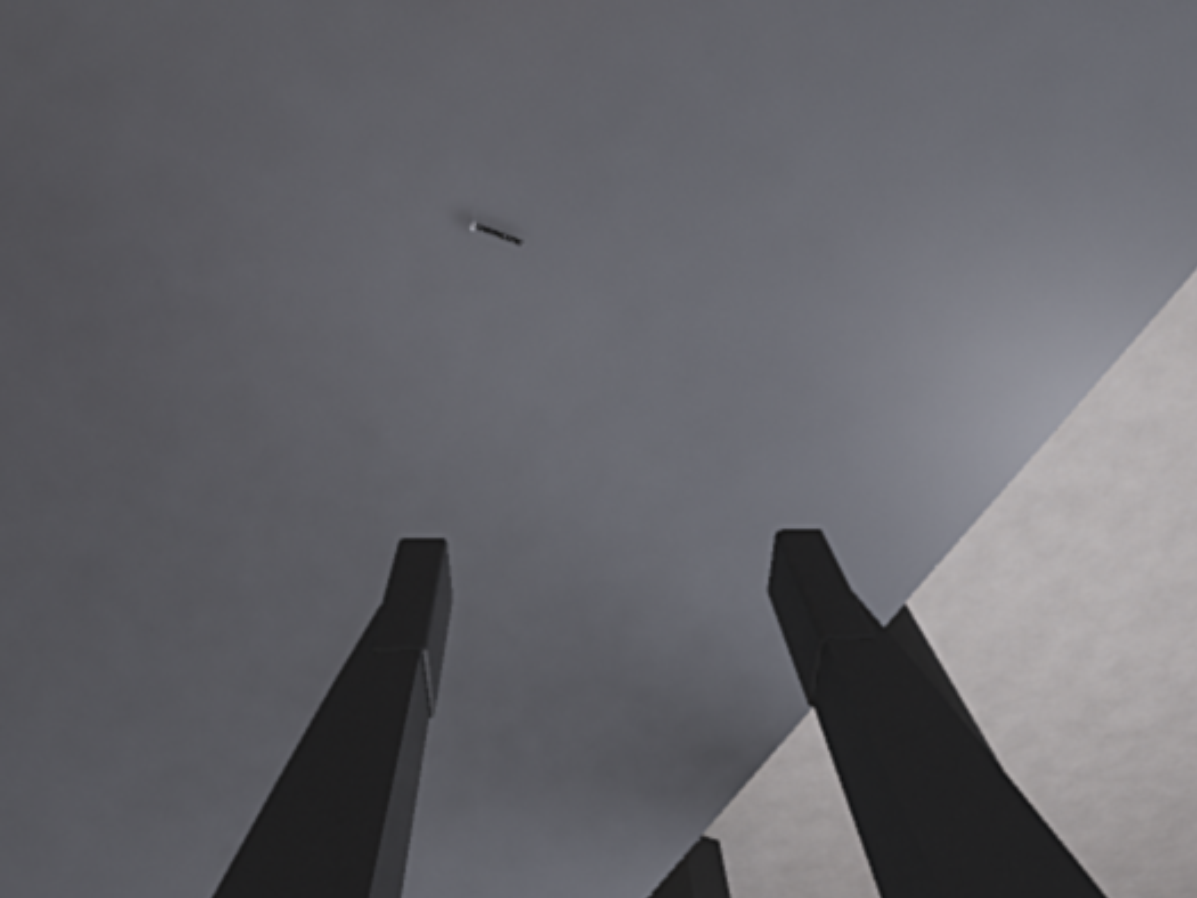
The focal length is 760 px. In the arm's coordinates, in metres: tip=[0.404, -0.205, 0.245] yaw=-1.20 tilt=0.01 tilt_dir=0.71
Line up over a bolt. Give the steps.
Bolt: pixel (493, 233)
Spot straight below the gripper: (579, 261)
Offset right in the image ≈ -0.035 m
Offset up in the image ≈ 0.014 m
Image right, in the arm's axes = (cos(yaw), sin(yaw)) = (cos(-1.20), sin(-1.20)) = (0.362, -0.932)
Image up, in the arm's axes = (-sin(yaw), cos(yaw)) = (0.932, 0.362)
Move = offset right · image right + offset up · image up = -0.035 · (0.362, -0.932) + 0.014 · (0.932, 0.362) = (0.000, 0.038) m
Target = tip + move = (0.404, -0.205) + (0.000, 0.038) = (0.404, -0.167) m
Distance to move = √(0.000² + 0.038²) = 0.038 m
Already lined up (within 0.02 m)? 0.038 ≥ 0.02, so no
